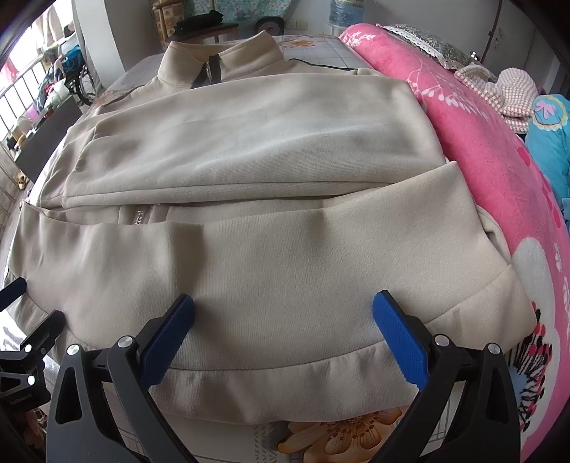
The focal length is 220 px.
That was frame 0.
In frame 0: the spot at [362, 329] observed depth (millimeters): 105
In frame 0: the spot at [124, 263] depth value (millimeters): 111
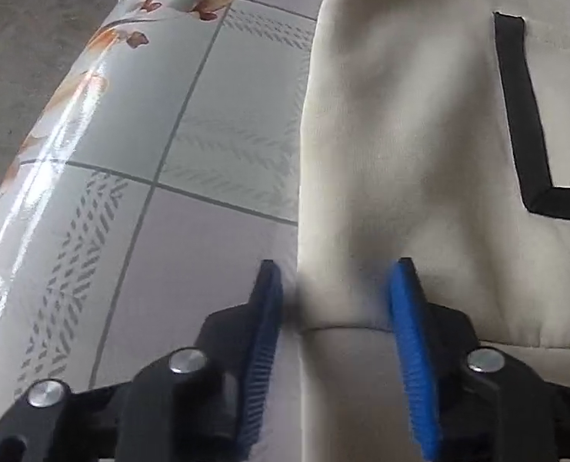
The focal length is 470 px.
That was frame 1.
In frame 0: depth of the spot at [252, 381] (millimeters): 94
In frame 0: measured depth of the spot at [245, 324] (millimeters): 107
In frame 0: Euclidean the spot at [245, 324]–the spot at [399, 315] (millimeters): 76
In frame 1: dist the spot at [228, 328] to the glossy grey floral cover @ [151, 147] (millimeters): 75
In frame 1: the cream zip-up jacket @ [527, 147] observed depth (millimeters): 168
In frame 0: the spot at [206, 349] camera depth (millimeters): 100
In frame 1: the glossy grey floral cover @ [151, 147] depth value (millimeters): 144
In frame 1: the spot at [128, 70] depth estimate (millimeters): 159
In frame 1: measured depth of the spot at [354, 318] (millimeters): 118
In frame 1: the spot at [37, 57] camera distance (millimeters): 748
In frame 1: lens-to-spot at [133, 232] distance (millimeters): 132
